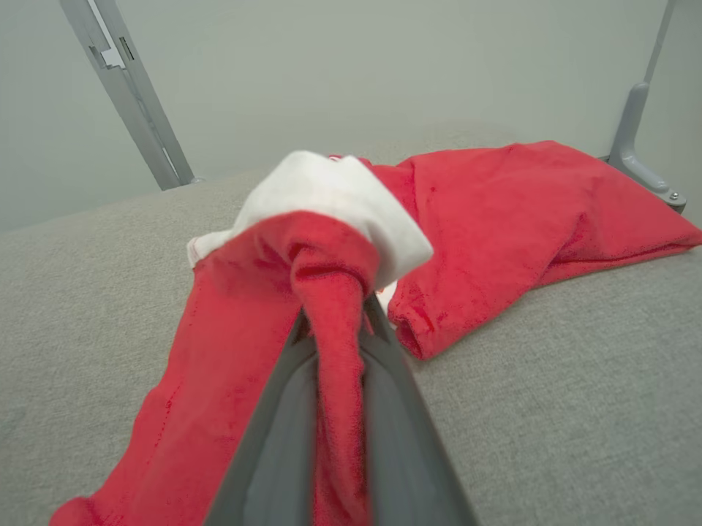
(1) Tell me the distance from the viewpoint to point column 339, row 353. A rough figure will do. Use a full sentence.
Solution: The z-distance from the camera to point column 339, row 353 is 8 cm.
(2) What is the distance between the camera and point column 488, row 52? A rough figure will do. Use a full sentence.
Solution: The camera is separated from point column 488, row 52 by 68 cm.
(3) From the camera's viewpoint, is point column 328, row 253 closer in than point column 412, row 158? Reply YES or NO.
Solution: YES
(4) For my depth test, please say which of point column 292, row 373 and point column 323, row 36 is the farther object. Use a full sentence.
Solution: Between point column 292, row 373 and point column 323, row 36, the one lying at greater depth is point column 323, row 36.
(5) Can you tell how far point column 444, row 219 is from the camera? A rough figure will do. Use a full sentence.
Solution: Seen from the camera, point column 444, row 219 lies at a depth of 24 cm.
